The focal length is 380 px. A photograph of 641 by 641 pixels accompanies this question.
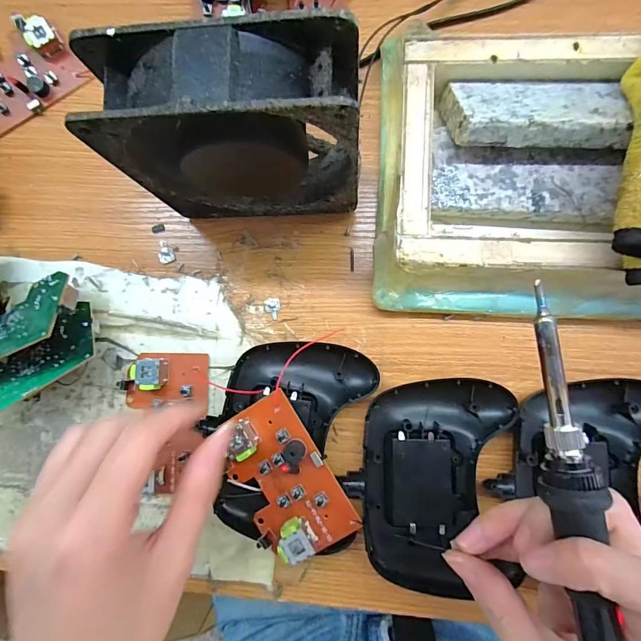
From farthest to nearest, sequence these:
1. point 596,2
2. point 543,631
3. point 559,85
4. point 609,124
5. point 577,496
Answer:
point 596,2
point 559,85
point 609,124
point 543,631
point 577,496

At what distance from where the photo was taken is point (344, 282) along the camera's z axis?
258 millimetres

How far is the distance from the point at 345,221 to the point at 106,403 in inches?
8.11

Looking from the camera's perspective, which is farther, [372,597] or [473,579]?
[372,597]

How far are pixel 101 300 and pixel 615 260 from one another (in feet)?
1.037

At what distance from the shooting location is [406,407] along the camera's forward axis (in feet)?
0.809

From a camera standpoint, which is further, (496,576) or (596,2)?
(596,2)

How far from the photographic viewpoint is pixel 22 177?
11.01 inches

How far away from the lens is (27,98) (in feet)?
0.904

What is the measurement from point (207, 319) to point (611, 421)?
0.261 m

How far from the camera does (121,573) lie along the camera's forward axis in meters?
0.140

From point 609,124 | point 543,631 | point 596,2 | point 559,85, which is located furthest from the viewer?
point 596,2

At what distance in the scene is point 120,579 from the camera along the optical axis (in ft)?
0.460

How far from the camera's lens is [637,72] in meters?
0.208

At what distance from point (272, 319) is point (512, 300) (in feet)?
0.498

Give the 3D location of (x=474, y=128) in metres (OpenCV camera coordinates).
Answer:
(0.085, -0.106, 0.211)

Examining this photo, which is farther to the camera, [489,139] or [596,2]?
[596,2]

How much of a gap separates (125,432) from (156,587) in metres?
0.062

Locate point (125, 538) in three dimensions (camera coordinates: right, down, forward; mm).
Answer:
(-73, 81, 143)

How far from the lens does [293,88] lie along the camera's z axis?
0.156 metres

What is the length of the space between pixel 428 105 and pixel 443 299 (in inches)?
4.48

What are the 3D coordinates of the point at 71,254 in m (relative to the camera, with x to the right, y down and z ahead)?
(-0.178, -0.048, 0.272)

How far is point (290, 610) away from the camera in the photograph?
12.63 inches
